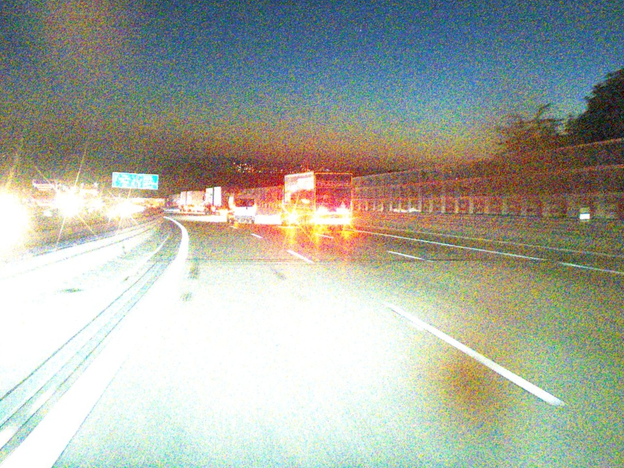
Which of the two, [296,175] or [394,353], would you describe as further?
[296,175]

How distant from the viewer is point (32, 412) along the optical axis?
21.1 ft

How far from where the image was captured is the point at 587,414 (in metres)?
6.61

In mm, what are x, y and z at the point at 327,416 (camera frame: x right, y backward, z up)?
(116, -6394, -1326)

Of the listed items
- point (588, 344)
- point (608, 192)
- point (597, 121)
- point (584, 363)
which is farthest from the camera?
point (597, 121)

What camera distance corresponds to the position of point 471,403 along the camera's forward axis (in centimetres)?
692

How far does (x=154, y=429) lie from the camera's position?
5.95 m

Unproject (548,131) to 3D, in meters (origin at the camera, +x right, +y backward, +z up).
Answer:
(17.36, -62.27, 7.22)

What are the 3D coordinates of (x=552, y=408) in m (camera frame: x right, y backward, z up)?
(1.92, -6.83, -1.32)

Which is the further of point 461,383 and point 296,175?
point 296,175

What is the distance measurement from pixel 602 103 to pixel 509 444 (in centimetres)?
5846

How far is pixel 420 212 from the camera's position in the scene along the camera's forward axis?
58.2 metres

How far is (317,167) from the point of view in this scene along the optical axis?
53.3 meters

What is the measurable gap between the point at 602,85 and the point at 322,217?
2419cm

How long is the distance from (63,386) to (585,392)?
4584 mm

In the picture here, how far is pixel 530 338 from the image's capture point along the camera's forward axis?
1057cm

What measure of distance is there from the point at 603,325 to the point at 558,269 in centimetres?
1185

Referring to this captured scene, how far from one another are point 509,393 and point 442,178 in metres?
49.5

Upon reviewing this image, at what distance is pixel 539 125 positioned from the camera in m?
53.9

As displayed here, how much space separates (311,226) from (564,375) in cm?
4828

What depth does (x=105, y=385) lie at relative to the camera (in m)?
7.42

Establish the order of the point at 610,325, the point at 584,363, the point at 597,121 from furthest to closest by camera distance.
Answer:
the point at 597,121 > the point at 610,325 > the point at 584,363

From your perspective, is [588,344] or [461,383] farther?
[588,344]
